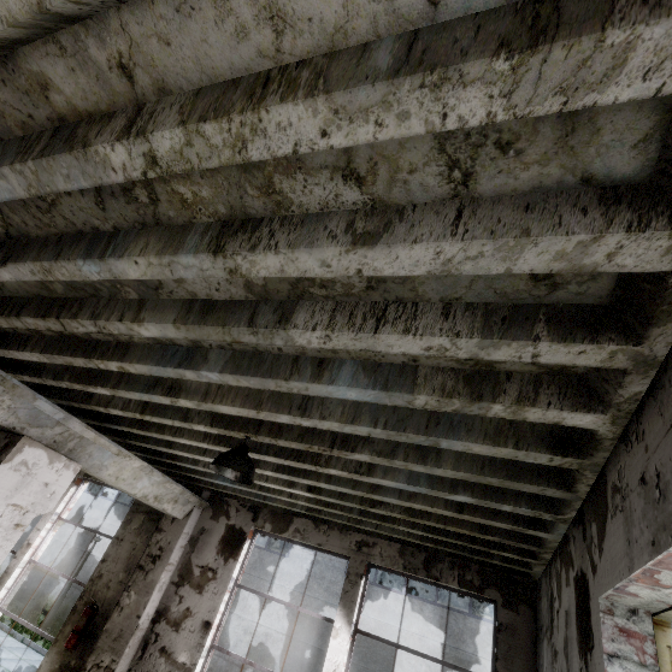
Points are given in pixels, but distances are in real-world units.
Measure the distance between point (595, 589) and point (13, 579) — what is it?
9230mm

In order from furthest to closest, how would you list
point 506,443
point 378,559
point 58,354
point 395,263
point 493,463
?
point 378,559, point 58,354, point 493,463, point 506,443, point 395,263

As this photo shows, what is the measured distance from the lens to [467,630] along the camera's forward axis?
1232cm

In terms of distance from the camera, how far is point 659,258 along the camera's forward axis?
3.87 feet

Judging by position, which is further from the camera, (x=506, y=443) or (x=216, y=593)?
(x=216, y=593)

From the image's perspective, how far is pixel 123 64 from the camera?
137 centimetres

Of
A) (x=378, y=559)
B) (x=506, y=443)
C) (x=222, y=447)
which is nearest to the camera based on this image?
(x=506, y=443)

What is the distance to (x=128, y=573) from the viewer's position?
6.29 meters

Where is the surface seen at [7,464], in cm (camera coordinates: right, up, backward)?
(-339, -133, -393)

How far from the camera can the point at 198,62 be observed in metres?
1.29

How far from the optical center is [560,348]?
1589 millimetres

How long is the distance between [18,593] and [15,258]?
23.2 metres

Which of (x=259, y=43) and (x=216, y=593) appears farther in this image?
(x=216, y=593)

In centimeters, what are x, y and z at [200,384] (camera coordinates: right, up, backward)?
(-120, -44, -340)

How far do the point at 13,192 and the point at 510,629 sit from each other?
20.3ft

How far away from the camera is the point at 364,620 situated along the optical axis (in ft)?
43.4

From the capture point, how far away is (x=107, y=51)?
4.42 feet

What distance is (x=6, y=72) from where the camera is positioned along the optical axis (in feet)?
5.03

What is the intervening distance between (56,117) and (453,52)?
64.1 inches

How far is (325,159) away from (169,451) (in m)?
4.88

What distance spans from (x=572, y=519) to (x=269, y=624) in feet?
49.0

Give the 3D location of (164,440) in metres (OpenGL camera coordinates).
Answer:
(-2.32, -1.41, -5.16)

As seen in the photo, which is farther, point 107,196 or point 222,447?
point 222,447
